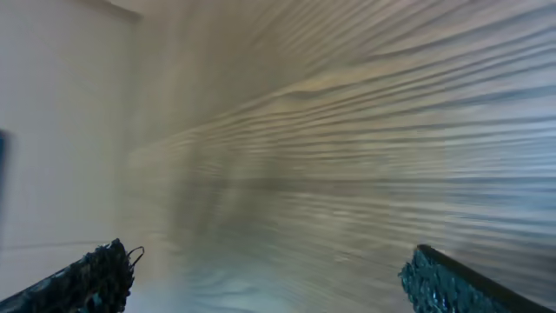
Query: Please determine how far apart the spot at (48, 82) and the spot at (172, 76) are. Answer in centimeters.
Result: 42.2 cm
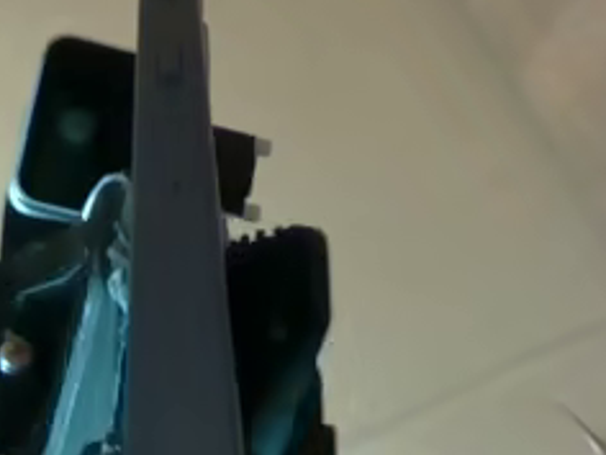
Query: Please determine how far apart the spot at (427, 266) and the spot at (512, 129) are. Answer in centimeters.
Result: 15.2 cm
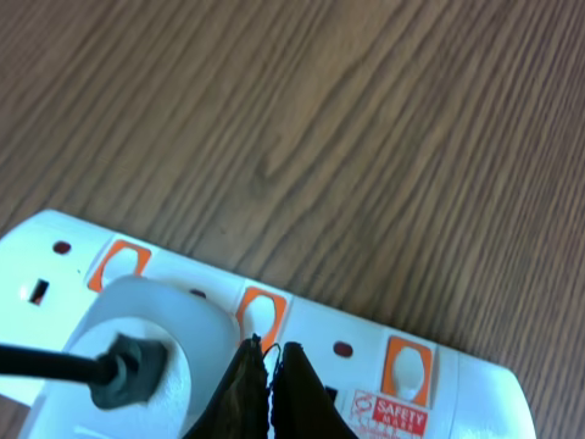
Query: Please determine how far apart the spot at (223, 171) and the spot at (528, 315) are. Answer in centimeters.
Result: 14.2 cm
